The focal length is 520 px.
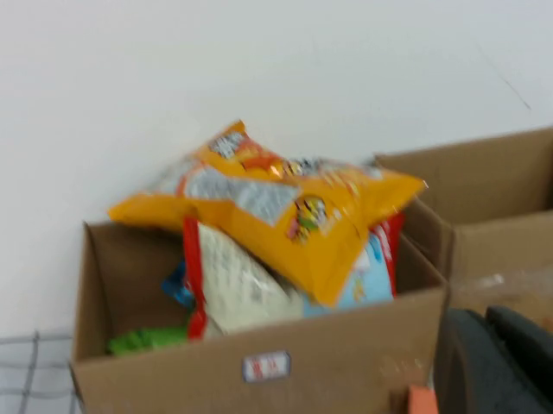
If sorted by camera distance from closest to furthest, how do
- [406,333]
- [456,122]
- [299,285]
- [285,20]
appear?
1. [299,285]
2. [406,333]
3. [285,20]
4. [456,122]

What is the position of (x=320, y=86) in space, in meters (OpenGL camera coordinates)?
(0.052, 0.140, -0.573)

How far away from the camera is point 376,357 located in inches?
18.54

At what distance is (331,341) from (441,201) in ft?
1.000

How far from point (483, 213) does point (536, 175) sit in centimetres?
8.1

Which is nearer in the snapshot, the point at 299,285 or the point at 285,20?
the point at 299,285

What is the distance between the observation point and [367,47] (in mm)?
565

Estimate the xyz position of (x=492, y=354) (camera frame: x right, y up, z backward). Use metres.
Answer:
(0.037, -0.024, -0.088)

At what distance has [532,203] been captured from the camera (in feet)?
2.308

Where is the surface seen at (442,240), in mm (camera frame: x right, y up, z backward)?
(154, -24, -477)

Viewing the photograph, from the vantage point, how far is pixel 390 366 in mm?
484

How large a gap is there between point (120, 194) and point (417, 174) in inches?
13.81

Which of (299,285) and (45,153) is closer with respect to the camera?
(299,285)

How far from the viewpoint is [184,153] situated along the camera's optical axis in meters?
0.572

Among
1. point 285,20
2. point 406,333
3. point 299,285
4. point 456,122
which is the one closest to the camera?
point 299,285

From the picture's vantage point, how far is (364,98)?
0.593 metres

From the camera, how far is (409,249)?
0.508 meters

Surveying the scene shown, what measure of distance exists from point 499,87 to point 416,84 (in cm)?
11.1

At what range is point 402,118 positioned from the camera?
61.7 centimetres

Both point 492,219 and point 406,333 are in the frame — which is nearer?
point 406,333

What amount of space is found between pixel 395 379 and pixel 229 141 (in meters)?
0.289

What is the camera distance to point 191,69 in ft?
1.746

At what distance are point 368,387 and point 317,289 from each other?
152 mm
